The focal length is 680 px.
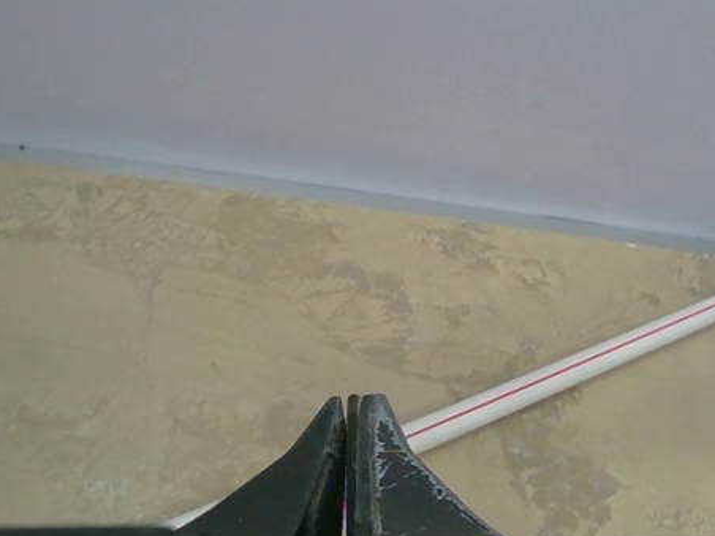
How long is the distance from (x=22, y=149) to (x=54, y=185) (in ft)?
0.174

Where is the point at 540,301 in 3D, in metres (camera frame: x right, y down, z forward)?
(0.175, 0.032, 0.639)

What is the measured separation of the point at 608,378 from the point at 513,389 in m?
0.113

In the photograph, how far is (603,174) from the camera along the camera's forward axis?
0.666 m

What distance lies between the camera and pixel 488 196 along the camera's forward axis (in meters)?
0.690

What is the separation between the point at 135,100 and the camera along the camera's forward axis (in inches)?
23.70

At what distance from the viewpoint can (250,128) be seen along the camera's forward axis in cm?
62.5

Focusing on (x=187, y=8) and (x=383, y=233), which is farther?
(x=383, y=233)

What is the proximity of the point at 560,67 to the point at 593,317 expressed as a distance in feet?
0.772

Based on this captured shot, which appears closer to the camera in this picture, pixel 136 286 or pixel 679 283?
pixel 136 286

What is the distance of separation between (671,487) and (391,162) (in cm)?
38.4

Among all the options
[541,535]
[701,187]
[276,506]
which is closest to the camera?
[276,506]

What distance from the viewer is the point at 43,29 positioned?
54.9 centimetres

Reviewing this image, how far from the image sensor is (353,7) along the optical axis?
523 millimetres

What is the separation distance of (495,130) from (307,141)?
17.3 centimetres

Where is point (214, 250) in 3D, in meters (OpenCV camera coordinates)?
(-0.125, -0.015, 0.605)

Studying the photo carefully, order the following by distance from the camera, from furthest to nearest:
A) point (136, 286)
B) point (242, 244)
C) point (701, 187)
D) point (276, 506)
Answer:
point (701, 187) > point (242, 244) > point (136, 286) > point (276, 506)

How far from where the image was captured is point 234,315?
0.572 metres

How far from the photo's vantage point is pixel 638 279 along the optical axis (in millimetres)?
681

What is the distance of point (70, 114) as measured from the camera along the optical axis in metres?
0.617

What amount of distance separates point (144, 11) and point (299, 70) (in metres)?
0.125

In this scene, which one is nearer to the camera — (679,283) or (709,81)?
(709,81)

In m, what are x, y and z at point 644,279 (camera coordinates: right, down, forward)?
(0.296, 0.011, 0.683)
